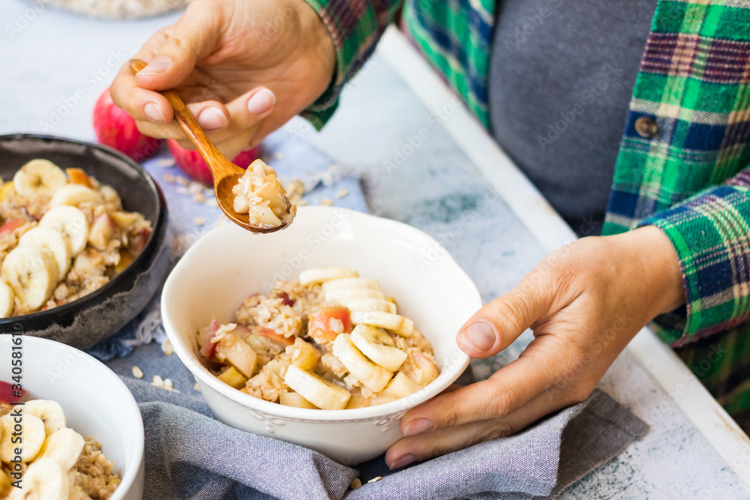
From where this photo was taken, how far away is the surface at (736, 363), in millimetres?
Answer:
517 millimetres
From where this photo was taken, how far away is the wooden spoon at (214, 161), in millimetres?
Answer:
410 millimetres
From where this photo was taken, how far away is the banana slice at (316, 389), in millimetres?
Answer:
359 millimetres
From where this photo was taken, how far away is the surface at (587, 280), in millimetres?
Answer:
402 millimetres
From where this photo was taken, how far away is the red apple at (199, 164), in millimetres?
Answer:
517 millimetres
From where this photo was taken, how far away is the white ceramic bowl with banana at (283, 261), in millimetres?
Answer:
437 millimetres
